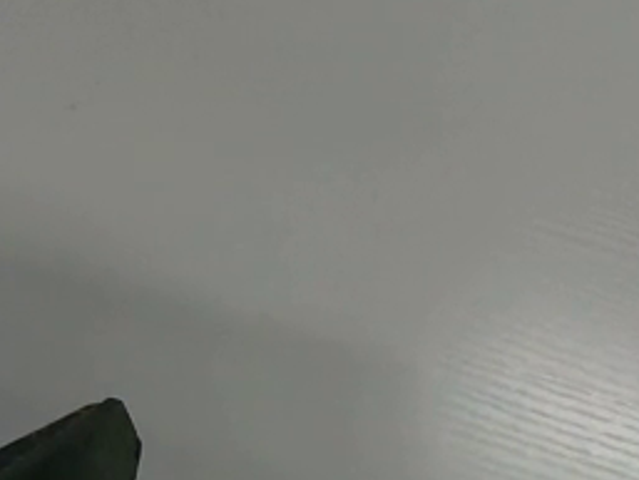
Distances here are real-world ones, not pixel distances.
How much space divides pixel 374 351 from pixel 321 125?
8.4 centimetres

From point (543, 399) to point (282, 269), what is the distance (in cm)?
10.6

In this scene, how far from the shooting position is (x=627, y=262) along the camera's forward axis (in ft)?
1.155

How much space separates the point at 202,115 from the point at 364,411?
0.121 meters

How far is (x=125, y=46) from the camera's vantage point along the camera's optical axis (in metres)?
0.366

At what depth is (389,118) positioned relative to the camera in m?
0.361

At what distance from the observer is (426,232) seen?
355 mm

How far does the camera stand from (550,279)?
13.85 inches

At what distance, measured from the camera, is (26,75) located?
0.365 meters

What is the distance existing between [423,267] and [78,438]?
0.764ft

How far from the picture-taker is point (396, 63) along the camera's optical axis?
0.363 m

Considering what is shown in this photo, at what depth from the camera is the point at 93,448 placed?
5.36 inches

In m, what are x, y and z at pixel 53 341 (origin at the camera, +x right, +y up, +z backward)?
(-0.091, -0.036, -0.353)

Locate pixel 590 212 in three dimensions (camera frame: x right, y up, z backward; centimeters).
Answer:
(10.1, 1.0, -35.5)

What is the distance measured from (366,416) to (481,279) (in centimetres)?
6.5

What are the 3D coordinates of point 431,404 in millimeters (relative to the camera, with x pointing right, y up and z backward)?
(41, -59, -347)

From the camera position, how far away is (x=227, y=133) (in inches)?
14.22

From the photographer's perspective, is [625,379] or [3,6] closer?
[625,379]

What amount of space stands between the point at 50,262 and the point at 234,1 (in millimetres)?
114
